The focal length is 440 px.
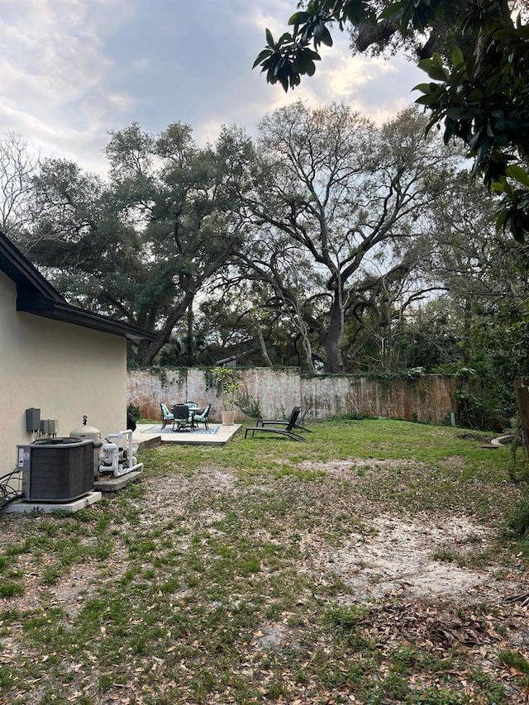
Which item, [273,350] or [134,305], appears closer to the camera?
[134,305]

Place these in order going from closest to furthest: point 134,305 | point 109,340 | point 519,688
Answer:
point 519,688 → point 109,340 → point 134,305

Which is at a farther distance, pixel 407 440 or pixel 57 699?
pixel 407 440

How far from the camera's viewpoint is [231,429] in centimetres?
1248

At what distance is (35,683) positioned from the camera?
224 cm

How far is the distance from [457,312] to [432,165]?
6679 mm

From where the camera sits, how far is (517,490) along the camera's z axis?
579 cm

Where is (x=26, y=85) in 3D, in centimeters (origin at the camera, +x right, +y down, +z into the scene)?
(-573, -642, 1059)

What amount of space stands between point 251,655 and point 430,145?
65.4 ft

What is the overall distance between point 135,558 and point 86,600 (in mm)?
739

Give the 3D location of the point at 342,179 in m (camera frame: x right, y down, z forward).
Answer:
(3.44, -7.61, 19.41)

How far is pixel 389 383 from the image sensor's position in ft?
51.2

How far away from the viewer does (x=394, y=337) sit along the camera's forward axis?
1842cm

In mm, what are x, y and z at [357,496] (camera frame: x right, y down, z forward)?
(1223, 1891, 5793)

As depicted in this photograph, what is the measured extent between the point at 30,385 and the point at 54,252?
14.9m

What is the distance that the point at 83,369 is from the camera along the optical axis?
285 inches

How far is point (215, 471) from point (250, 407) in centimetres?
822

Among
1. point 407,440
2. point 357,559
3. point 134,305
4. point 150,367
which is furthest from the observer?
point 134,305

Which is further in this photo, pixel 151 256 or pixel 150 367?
pixel 151 256

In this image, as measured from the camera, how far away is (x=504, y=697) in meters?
2.07

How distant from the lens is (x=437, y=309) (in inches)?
680

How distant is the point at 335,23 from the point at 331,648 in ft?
14.0

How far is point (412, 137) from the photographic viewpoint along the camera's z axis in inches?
709
